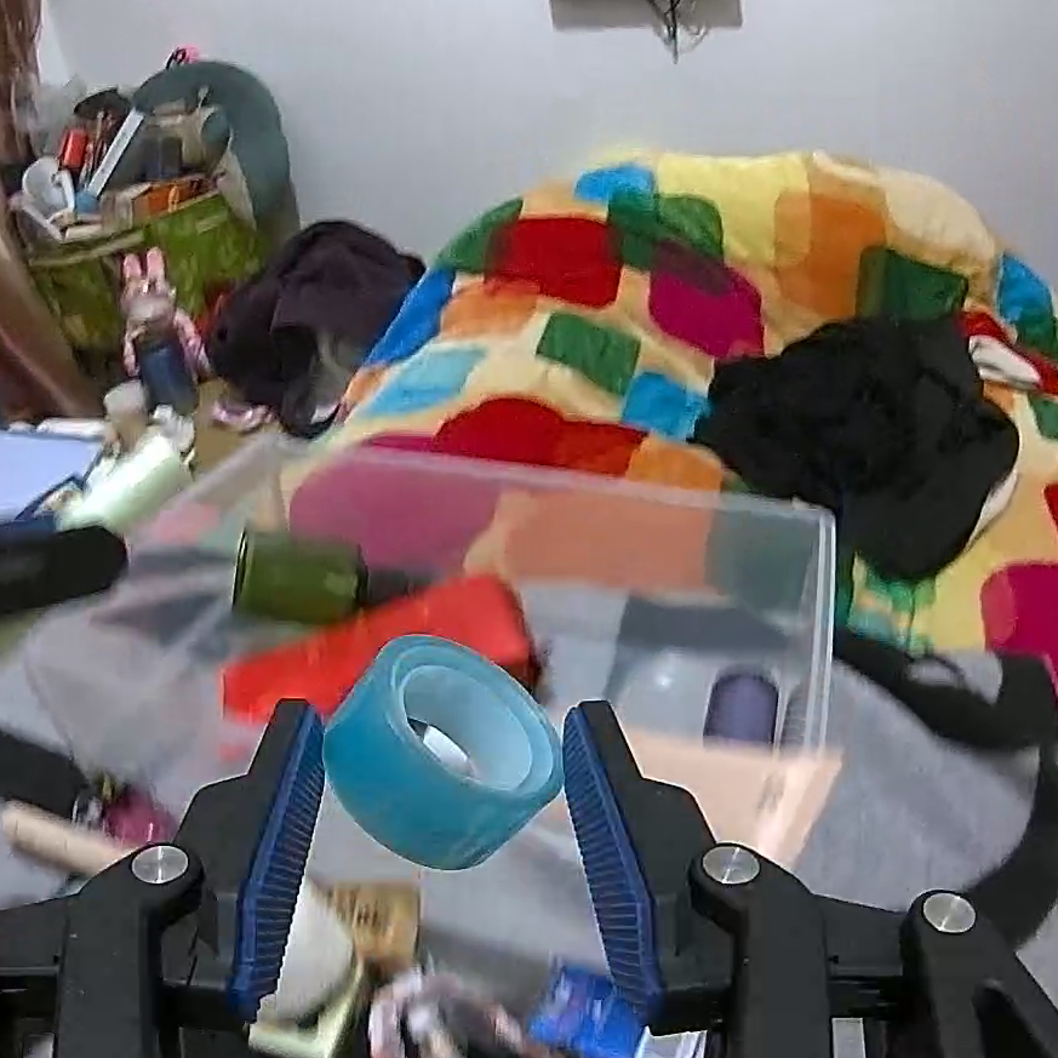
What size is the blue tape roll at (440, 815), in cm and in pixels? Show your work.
Actual span ≈ 3.5 cm
Opposite edges: (353, 689), (527, 821)
Apparent span = √((527 − 353)² + (821 − 689)²) = 218 px
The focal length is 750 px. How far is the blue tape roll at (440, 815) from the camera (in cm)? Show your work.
Distance = focal length × actual span / apparent span = 750 × 3.5 / 218 = 12.0 cm
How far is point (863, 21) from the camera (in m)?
1.088
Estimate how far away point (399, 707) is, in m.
0.116
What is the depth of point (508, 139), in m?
1.591
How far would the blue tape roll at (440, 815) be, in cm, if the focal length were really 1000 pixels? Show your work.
Distance = focal length × actual span / apparent span = 1000 × 3.5 / 218 = 16.1 cm
